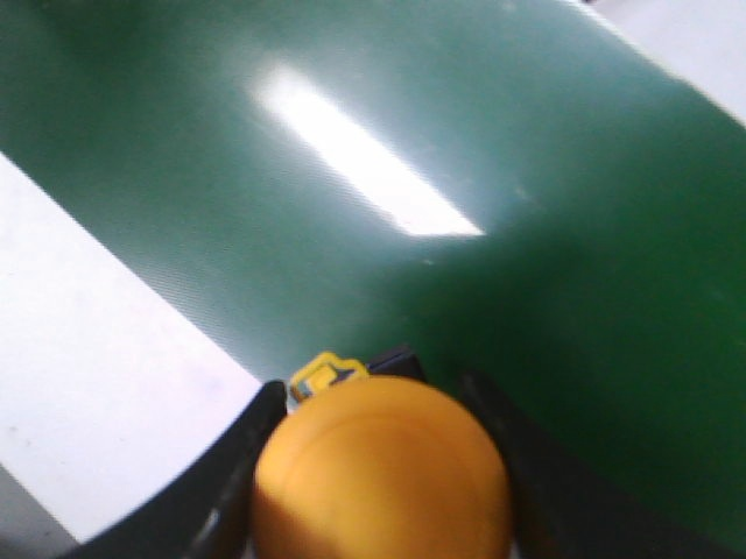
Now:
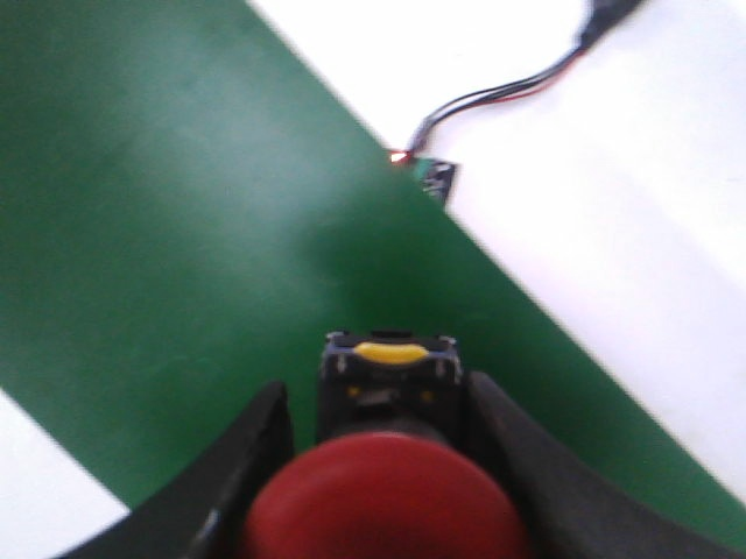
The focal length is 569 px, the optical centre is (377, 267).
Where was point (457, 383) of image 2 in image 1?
on the gripper
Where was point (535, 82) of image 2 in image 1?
out of view
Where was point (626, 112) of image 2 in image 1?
out of view
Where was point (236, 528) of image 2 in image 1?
on the gripper
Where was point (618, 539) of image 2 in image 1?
on the gripper
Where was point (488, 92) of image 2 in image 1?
out of view
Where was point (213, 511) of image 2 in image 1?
on the gripper
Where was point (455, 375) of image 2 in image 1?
on the gripper
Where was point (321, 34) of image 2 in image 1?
out of view
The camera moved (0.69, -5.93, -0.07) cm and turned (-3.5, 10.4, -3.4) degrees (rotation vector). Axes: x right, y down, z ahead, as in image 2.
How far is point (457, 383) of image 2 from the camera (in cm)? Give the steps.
Same point in image 1: it moves with the camera, so can't triangulate
Depth by eye ≈ 10.6 cm
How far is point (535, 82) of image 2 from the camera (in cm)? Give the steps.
Same point in image 1: out of view, so can't triangulate
Depth by eye ≈ 25.6 cm
